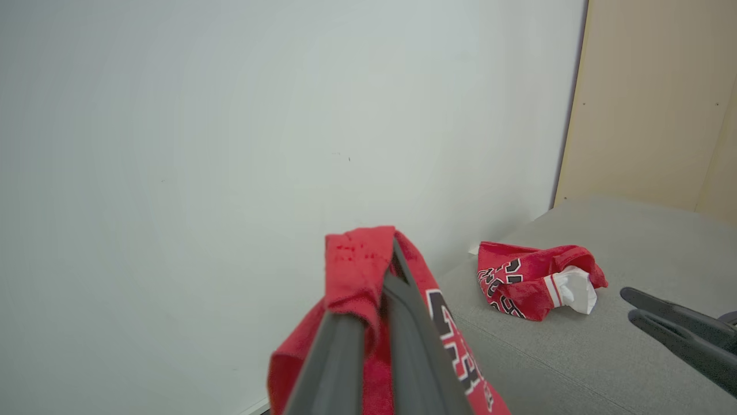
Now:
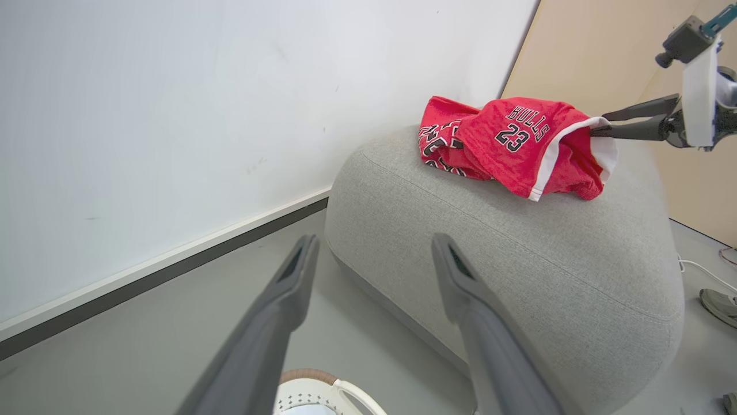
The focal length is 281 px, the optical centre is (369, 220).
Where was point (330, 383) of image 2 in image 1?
out of view
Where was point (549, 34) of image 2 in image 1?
[592, 131]
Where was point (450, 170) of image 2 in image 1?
[511, 313]
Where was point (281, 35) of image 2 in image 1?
[361, 213]
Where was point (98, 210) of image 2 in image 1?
[242, 359]
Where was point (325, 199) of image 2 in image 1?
hidden
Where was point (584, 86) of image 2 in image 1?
[646, 169]
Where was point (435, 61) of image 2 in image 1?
[485, 185]
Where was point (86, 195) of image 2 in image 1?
[237, 350]
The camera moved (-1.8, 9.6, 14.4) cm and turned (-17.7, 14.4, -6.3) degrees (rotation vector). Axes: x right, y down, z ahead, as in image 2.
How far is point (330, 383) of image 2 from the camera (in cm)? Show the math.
Match in image 1: out of view, so can't triangulate
Depth ≈ 35.7 cm
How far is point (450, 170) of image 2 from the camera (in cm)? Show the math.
Match in image 1: (511, 313)
Lens distortion: small
Corrected for the turn = (511, 313) rotated by (17.7, -14.4, 6.3) degrees = (421, 228)
Disparity in y = 228 − 170 = 58 px
Pixels from centre = 228 − 220 = 8 px
Depth = (focal length × move down − pixels from centre × move ahead) / disparity = (281 × 9.6 − 8 × 14.4) / 58 = (2697.6 − 115.2) / 58 = 2582.4 / 58 = 44.5 cm
